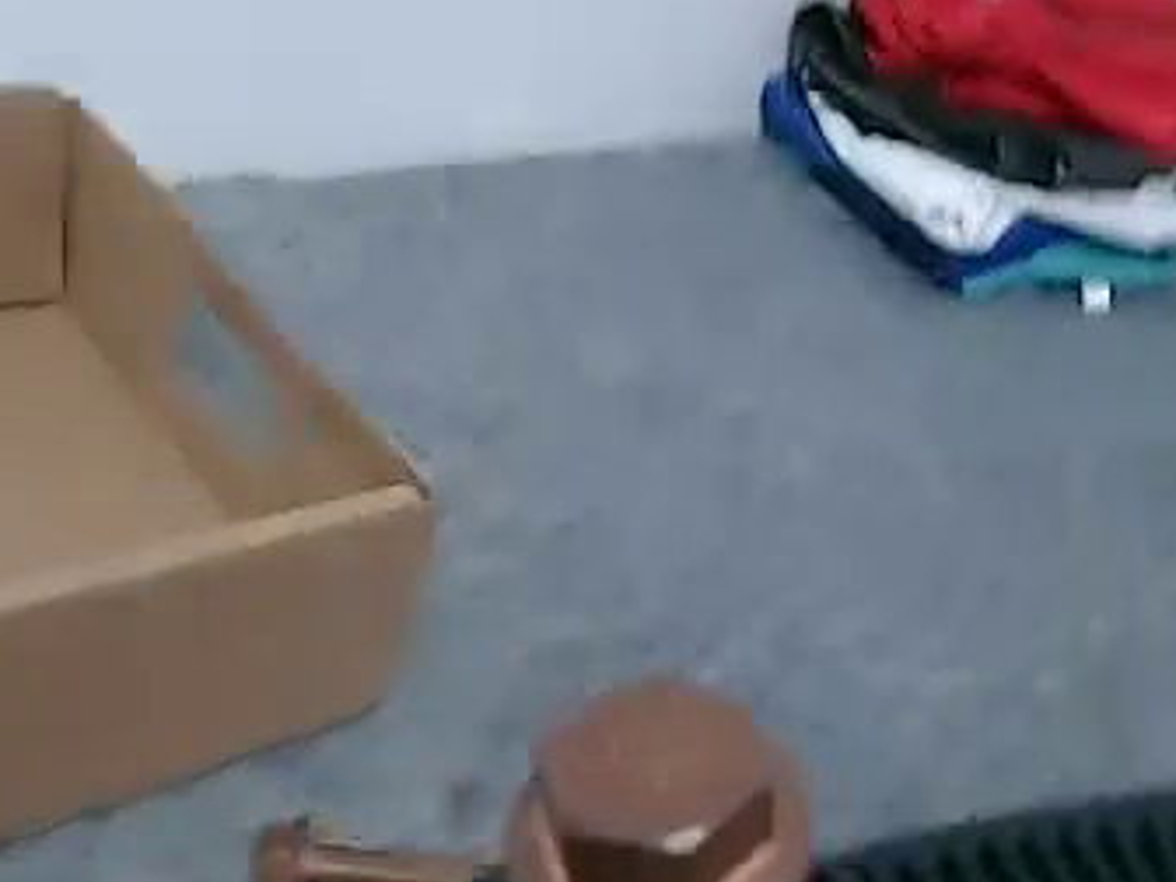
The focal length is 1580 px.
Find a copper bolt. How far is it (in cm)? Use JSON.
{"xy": [306, 873], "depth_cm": 32.6}
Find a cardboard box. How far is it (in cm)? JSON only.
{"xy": [8, 526], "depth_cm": 38.8}
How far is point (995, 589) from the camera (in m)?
0.497
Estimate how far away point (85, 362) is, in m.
0.444
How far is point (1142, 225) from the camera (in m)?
0.683
